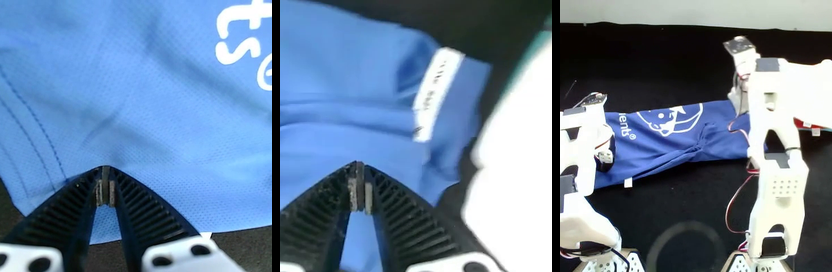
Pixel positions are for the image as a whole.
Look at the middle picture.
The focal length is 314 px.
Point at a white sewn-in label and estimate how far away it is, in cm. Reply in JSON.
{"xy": [436, 95], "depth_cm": 16.3}
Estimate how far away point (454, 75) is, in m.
0.160
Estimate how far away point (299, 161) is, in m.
0.167
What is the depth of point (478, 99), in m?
0.171
